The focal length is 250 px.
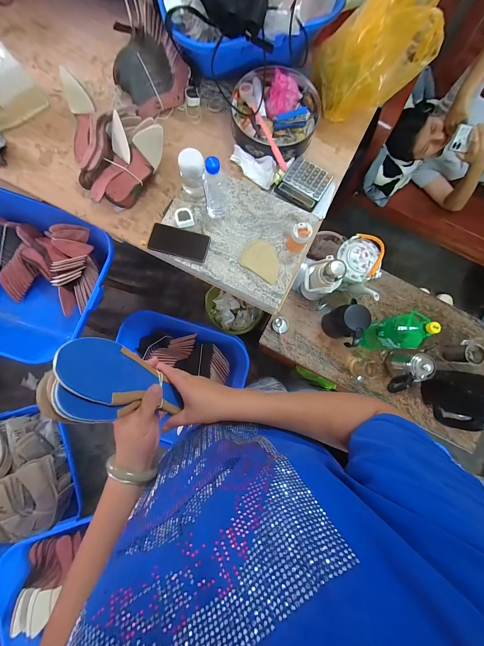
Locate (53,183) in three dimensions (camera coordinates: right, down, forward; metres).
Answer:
(-0.583, -0.432, 0.762)

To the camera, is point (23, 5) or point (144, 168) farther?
point (23, 5)

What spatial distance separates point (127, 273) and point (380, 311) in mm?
1370

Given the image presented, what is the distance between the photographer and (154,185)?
77.3 centimetres

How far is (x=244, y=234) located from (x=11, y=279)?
90.9 cm

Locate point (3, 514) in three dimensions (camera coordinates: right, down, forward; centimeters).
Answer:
(-97.1, 78.3, 100.5)

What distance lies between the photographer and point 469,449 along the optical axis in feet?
3.067

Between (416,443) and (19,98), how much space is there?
1.292 m

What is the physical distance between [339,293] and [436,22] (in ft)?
2.394

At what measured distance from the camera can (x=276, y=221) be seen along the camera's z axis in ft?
2.336

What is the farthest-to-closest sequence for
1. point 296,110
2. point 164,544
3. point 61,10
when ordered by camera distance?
point 61,10, point 296,110, point 164,544

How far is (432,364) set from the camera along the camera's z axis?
84.5 cm

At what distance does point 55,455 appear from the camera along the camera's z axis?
4.000 feet

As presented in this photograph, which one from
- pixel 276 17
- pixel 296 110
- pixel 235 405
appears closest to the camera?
pixel 235 405

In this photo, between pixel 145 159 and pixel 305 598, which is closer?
pixel 305 598

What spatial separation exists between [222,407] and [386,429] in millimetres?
221

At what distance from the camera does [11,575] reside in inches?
33.79

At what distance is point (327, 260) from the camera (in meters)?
0.809

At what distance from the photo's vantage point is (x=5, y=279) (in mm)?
924

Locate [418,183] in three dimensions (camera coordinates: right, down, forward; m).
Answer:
(0.873, -0.690, 1.216)

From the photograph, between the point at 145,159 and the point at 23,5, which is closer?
the point at 145,159

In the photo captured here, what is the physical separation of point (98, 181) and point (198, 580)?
88.5 cm

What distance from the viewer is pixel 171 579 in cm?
19.0
